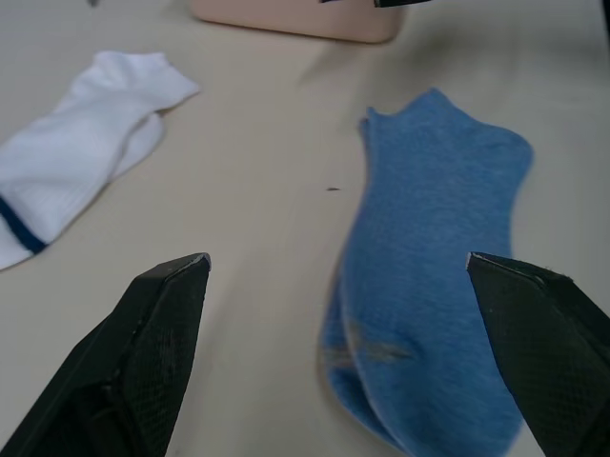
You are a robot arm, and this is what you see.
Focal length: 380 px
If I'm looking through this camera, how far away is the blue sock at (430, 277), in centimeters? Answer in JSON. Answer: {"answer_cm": 17.2}
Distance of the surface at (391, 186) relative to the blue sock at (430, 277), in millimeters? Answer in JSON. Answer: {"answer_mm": 62}
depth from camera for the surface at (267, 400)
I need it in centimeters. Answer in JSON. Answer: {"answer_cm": 13.4}
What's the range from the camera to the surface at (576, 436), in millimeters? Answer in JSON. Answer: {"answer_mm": 62}
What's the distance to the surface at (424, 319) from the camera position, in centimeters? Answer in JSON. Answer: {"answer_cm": 15.7}
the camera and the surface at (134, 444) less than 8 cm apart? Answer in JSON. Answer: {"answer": true}
